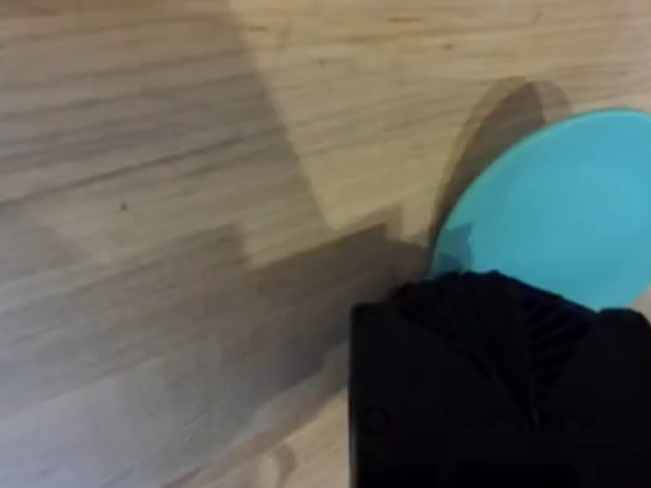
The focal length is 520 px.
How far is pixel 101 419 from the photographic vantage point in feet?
0.422

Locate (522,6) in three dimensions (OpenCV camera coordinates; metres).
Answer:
(0.067, -0.081, 0.177)

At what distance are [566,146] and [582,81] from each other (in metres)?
0.064

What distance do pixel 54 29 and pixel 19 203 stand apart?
0.032 m

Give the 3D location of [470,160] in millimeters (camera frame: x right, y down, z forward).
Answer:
(50, -29, 179)

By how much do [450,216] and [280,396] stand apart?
3.41 inches

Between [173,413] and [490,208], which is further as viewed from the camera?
[490,208]

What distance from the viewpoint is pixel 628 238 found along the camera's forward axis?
20.3cm

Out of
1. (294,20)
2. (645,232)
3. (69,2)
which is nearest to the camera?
(69,2)

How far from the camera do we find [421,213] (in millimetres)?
183

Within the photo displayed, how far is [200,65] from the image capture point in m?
0.112

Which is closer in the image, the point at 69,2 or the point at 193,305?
the point at 69,2

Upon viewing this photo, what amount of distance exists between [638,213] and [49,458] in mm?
208

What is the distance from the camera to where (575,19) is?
203 mm

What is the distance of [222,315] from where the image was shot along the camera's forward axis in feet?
0.464

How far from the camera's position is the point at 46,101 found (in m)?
0.095

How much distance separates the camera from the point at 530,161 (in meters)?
0.182

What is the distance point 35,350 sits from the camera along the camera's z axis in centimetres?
11.1

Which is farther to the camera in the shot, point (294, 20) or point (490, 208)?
point (490, 208)

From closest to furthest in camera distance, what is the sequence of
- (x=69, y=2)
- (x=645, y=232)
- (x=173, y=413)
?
(x=69, y=2), (x=173, y=413), (x=645, y=232)

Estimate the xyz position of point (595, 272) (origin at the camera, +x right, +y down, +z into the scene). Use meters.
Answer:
(0.108, 0.012, 0.208)

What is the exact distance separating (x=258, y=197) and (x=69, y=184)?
45mm

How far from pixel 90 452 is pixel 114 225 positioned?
0.059 metres
